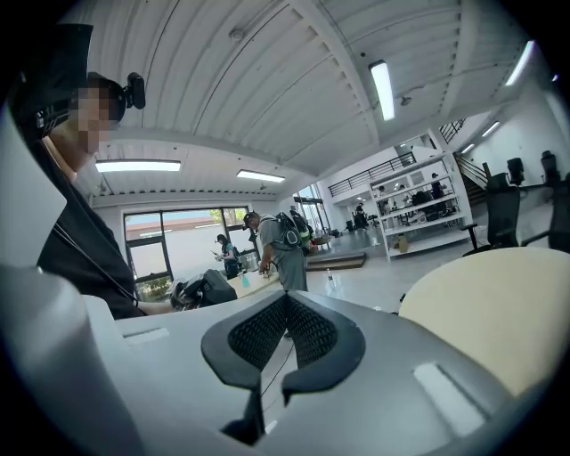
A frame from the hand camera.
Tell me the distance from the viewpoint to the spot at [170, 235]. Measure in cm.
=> I'd say 270.9 centimeters.
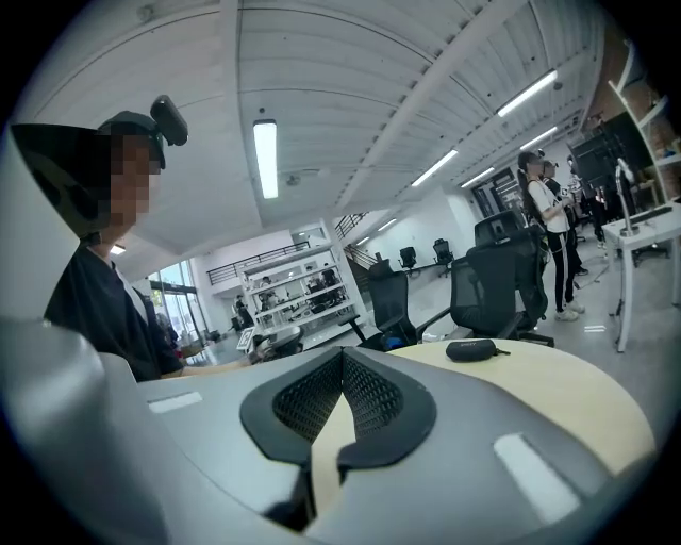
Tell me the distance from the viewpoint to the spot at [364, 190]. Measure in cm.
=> I'd say 361.7 centimeters.
